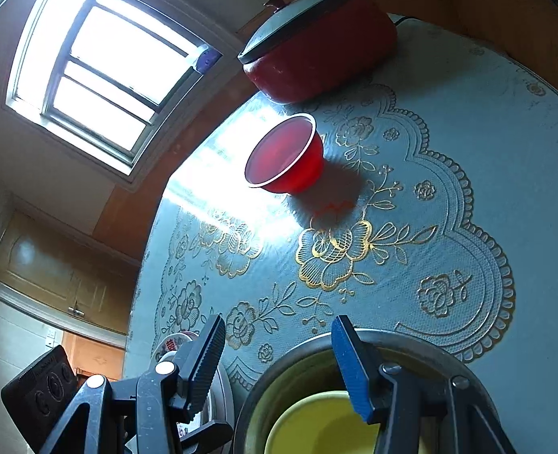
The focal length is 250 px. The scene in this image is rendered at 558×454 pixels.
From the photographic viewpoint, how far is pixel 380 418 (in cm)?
5.5

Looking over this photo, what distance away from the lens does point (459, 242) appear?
6.04 inches

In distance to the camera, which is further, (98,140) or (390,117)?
(98,140)

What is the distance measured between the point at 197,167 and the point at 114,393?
27.57 inches

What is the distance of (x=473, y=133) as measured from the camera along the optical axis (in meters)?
0.17

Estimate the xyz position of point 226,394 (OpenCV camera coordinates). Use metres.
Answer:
(-0.052, 0.162, 0.197)

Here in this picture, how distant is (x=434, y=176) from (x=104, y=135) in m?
2.03

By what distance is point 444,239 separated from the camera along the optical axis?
6.42 inches

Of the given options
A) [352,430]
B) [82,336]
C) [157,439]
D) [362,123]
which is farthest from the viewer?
[82,336]

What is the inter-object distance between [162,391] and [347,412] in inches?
5.34

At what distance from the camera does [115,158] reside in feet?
5.13

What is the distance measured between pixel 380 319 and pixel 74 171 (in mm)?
2269

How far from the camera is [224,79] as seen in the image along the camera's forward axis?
1143 millimetres

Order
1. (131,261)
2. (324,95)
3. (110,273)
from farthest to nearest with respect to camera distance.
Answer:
(131,261) → (110,273) → (324,95)

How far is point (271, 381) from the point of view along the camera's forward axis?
0.14 meters

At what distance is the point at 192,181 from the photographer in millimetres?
662

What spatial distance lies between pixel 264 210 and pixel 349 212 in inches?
5.44

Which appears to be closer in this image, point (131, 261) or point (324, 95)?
point (324, 95)

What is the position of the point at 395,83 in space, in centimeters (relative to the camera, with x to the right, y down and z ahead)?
(16.8, -21.5, 28.6)

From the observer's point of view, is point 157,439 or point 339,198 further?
point 339,198

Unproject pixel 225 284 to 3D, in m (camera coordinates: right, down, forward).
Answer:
(-0.075, 0.079, 0.331)

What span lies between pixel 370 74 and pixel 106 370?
274.3 centimetres

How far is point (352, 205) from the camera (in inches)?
9.65
